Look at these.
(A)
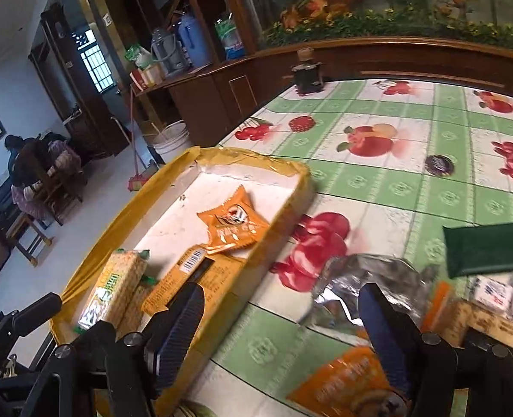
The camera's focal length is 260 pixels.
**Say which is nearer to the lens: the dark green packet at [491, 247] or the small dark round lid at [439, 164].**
dark green packet

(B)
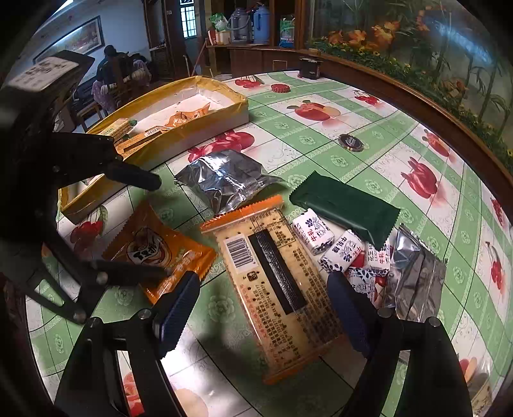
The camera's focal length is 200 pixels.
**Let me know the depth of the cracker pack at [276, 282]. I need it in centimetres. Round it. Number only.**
12

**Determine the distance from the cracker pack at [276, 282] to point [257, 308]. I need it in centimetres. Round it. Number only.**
2

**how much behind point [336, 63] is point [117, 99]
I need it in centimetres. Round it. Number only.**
111

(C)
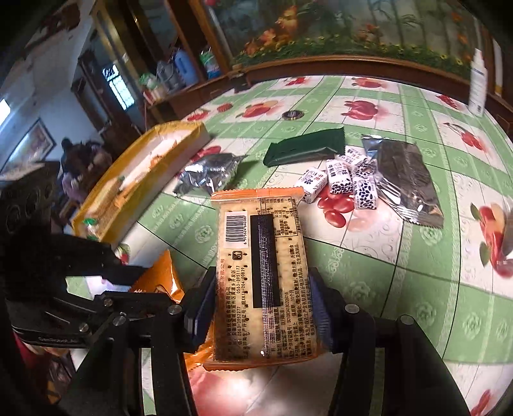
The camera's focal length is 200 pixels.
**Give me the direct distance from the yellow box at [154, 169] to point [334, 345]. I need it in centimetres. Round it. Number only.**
28

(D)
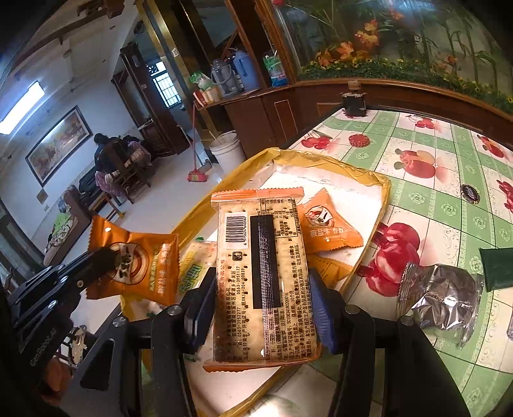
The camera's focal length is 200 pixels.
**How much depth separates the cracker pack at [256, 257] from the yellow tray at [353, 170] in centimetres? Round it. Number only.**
10

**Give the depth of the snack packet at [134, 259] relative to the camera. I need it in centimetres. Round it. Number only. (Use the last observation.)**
13

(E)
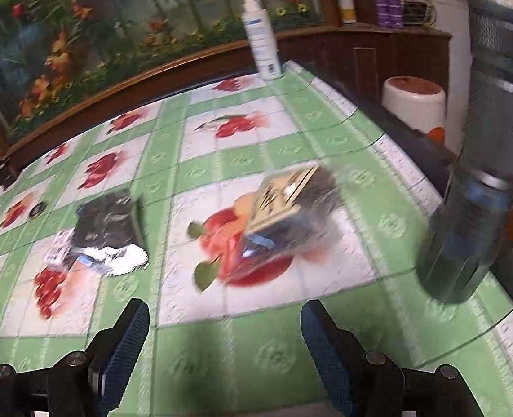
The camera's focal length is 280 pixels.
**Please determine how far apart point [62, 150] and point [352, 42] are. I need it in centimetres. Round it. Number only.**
119

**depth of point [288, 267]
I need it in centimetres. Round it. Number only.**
17

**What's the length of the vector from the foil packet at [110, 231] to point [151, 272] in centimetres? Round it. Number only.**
5

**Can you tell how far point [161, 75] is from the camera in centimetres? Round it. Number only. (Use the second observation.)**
278

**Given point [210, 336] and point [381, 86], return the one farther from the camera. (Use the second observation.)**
point [381, 86]

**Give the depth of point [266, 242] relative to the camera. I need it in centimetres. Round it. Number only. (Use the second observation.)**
13

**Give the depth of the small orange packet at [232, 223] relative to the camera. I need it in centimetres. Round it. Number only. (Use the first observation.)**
26

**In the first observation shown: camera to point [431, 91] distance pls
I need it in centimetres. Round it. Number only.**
36

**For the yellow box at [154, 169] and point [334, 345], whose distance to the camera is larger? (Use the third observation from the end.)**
yellow box at [154, 169]

